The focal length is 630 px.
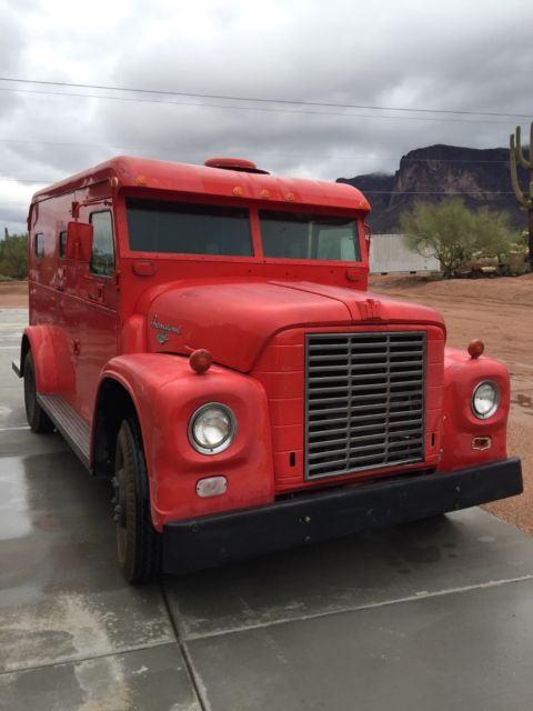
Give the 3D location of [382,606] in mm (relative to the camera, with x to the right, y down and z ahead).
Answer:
(587, 1267, 3211)

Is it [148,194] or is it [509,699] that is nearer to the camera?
[509,699]

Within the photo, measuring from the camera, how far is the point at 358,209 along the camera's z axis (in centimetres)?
480

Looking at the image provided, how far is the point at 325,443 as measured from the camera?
3.18m

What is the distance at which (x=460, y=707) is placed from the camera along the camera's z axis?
2463mm

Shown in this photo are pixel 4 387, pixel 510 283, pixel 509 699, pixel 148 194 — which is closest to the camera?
pixel 509 699

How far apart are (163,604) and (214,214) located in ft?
8.06

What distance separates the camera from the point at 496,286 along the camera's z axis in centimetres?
2686

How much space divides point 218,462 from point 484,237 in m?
32.8

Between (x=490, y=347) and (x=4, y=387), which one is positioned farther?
(x=490, y=347)

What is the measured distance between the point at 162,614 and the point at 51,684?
25.8 inches

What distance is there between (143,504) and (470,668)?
5.46 ft

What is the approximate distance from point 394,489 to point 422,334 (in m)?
0.83

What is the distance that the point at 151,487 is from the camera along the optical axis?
2986mm

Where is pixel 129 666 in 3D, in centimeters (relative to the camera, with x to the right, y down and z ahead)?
(-58, 132, 271)

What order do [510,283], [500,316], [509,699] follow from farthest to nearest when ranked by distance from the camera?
[510,283]
[500,316]
[509,699]

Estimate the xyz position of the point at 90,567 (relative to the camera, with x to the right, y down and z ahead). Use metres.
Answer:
(-1.01, 1.21, 3.62)

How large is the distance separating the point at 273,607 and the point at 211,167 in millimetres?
3057

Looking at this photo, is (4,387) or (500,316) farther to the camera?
(500,316)

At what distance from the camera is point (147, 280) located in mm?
4066

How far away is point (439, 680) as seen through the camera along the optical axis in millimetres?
2623

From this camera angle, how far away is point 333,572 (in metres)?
3.59

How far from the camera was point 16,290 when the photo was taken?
3359 cm
